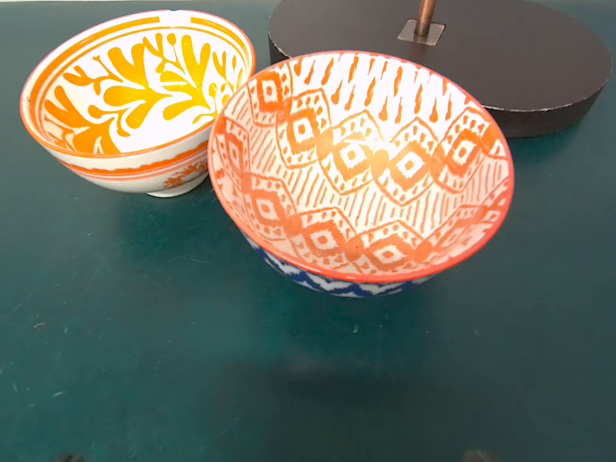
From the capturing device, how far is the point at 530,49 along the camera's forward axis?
0.981ft

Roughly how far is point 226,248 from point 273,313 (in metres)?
0.05

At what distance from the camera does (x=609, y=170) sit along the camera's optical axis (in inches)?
9.92

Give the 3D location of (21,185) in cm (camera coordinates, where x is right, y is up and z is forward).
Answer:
(-18.4, 2.7, 23.5)

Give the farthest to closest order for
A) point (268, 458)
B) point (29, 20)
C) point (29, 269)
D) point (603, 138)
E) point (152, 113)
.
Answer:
point (29, 20) → point (603, 138) → point (152, 113) → point (29, 269) → point (268, 458)

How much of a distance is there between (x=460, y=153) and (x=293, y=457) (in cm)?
14.4

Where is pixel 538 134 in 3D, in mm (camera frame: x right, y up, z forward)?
(138, 54, 267)

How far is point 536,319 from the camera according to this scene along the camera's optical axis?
0.19 m

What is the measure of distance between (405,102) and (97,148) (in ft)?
0.54

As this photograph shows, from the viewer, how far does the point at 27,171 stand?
0.24 meters

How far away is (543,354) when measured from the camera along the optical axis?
0.18 meters

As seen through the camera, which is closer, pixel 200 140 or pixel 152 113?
pixel 200 140

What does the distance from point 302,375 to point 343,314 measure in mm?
34

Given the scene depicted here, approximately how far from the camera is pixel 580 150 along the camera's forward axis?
0.861 ft

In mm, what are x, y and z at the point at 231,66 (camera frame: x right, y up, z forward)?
(-45, 87, 228)

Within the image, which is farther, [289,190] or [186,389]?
[289,190]

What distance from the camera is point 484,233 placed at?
14.9 cm

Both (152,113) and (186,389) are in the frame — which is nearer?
(186,389)

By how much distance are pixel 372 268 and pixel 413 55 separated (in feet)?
0.54

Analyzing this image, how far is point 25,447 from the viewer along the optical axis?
146mm

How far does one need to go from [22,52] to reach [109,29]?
181mm

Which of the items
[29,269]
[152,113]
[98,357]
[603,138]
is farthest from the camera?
[603,138]

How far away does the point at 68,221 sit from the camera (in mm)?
219
